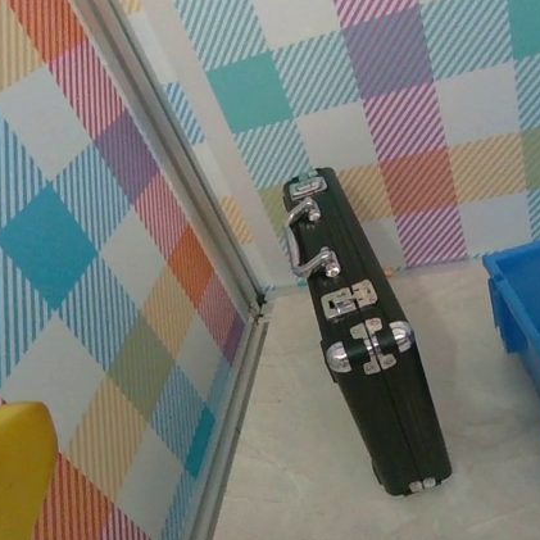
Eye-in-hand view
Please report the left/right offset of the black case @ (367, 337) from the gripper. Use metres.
Right 0.046 metres

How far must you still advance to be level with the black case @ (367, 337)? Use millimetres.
220 millimetres

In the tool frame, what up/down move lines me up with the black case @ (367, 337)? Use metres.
Down 0.147 metres

